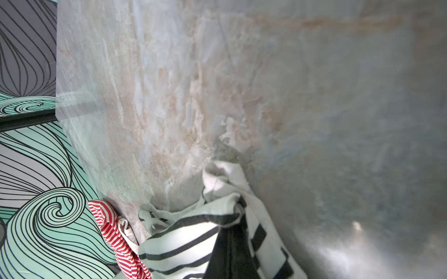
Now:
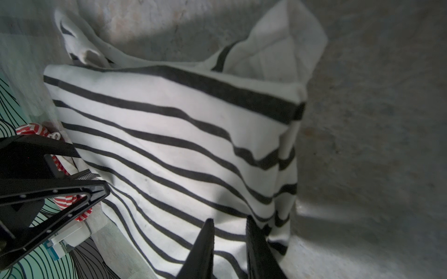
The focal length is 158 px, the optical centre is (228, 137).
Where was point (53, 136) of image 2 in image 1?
[122, 223]
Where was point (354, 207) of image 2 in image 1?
out of view
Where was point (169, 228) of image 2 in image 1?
out of view
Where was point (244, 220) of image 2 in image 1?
out of view
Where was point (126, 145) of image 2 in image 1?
out of view
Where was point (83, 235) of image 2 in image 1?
out of view
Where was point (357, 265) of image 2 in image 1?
out of view
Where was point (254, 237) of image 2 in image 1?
moved
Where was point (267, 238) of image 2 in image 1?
out of view
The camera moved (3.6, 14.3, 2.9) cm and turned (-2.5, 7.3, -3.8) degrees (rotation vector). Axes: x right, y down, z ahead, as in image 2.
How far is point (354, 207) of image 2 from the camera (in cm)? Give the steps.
Match in image 1: out of view, so can't triangulate
Estimated depth ≈ 6.7 cm
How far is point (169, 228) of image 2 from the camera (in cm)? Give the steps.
Match in image 1: out of view, so can't triangulate
Estimated depth ≈ 12.7 cm
